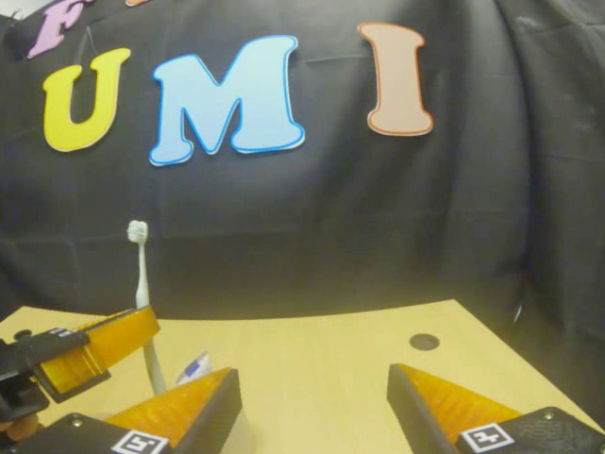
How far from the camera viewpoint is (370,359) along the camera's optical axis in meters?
0.416

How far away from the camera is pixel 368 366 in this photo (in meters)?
0.398

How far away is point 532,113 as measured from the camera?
50.4cm

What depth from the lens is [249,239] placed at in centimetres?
61.6

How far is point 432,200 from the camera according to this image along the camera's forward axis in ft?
1.990

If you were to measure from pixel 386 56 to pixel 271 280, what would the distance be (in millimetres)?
619

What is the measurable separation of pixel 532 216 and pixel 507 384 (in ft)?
1.509

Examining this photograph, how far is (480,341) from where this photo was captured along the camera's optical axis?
41.6cm

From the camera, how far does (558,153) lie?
17.70 inches

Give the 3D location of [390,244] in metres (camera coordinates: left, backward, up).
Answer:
(-0.184, -0.619, -0.042)

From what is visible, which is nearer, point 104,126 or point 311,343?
point 311,343

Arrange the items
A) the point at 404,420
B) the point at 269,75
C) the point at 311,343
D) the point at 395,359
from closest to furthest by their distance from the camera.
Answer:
the point at 404,420 → the point at 395,359 → the point at 311,343 → the point at 269,75

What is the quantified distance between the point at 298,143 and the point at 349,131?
10.7cm

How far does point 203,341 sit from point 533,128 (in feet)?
2.822

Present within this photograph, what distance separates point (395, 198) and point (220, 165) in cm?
37.1

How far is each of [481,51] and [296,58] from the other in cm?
46.1

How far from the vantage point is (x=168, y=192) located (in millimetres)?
611

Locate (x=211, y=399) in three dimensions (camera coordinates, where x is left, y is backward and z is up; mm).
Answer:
(39, -105, -82)

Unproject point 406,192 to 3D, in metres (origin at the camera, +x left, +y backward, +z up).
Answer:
(-0.216, -0.605, 0.084)

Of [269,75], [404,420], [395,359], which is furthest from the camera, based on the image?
[269,75]

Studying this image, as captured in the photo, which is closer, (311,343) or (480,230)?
(311,343)

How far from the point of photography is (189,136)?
0.599 meters
